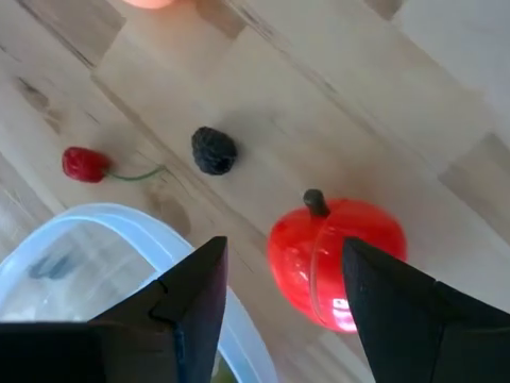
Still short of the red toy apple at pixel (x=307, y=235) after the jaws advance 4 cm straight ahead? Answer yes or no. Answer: No.
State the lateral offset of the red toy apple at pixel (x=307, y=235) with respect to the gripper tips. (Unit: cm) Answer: Right 0.9 cm.
